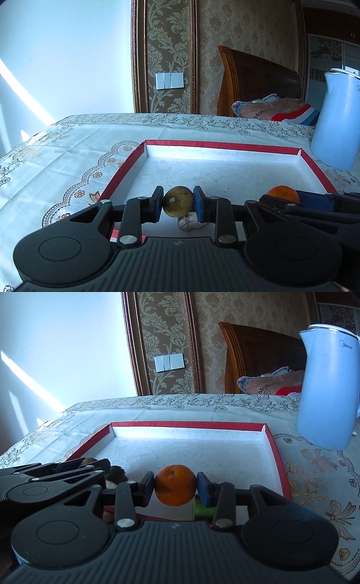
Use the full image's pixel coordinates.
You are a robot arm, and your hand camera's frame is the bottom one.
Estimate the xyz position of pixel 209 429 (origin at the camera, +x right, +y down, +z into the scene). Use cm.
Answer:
(6.0, -0.9, 29.2)

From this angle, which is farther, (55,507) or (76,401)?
(76,401)

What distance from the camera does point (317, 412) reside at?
22.6 centimetres

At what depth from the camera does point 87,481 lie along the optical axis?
0.102m

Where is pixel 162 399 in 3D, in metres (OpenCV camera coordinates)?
(-0.044, -0.116, 0.562)

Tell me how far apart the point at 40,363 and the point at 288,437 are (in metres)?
1.114

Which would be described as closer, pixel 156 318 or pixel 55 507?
pixel 55 507

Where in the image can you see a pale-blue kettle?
(326, 393)

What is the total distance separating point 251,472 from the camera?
21.5 centimetres

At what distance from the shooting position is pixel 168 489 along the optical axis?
12.6 cm

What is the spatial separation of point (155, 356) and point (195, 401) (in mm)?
503

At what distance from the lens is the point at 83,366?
762mm

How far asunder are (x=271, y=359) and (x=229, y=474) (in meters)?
1.372

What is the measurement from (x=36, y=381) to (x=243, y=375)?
130.0 centimetres

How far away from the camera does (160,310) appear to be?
747mm

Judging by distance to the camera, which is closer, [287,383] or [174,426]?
[174,426]

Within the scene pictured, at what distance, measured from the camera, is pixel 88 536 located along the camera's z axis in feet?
0.146

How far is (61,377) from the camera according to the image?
2.408ft

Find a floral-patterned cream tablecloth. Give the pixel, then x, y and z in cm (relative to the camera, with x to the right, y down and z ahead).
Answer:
(315, 462), at (22.7, 4.7, 19.8)

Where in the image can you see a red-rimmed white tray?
(258, 458)
